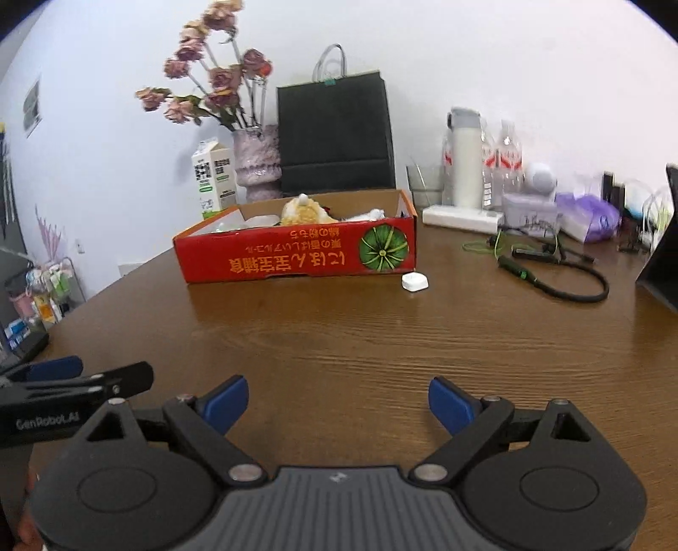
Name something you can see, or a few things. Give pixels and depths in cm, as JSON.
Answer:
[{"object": "red cardboard box", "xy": [297, 257], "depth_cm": 37.7}, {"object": "white power bank", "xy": [462, 217], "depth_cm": 51.3}, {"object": "white flask", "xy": [466, 161], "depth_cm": 52.7}, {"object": "yellow plush toy", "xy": [303, 212], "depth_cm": 35.7}]

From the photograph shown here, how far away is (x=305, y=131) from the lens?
619 millimetres

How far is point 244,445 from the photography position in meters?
0.177

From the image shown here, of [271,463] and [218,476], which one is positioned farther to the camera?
[271,463]

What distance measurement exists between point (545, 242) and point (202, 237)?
20.01 inches

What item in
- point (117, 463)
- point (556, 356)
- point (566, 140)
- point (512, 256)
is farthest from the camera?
point (566, 140)

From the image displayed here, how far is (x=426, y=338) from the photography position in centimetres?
25.8

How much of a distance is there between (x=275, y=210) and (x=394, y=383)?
0.461m

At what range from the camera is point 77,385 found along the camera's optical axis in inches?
4.57

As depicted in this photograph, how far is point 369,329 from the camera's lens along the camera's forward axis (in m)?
0.280

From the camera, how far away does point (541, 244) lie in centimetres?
43.3

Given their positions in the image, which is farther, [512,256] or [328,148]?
[328,148]

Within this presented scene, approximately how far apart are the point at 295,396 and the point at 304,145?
1.955 feet

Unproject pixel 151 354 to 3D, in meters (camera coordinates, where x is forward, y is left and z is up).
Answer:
(0.272, 0.188, -0.049)

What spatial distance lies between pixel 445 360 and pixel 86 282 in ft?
6.220

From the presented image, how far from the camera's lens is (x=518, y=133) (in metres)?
0.568

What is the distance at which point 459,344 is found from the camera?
24.6cm

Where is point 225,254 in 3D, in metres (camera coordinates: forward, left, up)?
(0.387, 0.150, 0.066)
